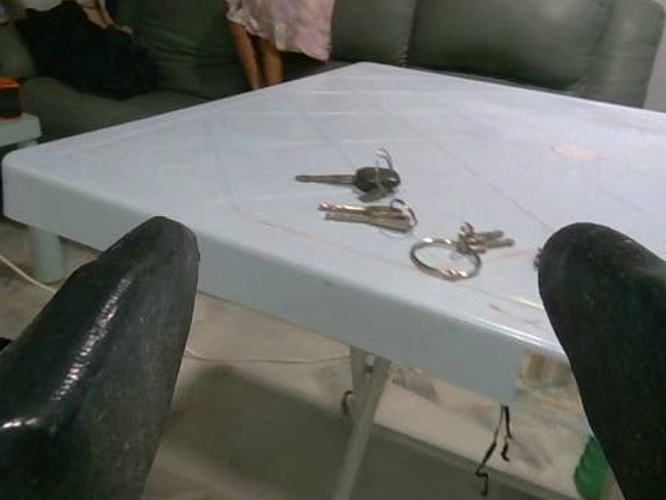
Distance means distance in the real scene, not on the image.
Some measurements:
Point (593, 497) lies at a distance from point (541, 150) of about 78.4 cm.
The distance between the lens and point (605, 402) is 8.5 cm.
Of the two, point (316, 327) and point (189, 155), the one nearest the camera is point (316, 327).
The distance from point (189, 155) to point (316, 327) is 21.2 cm.
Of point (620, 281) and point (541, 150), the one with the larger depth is point (541, 150).
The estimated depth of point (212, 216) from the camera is 35.6 cm.
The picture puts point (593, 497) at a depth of 108.5 cm.
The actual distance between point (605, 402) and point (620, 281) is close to 1.8 cm.
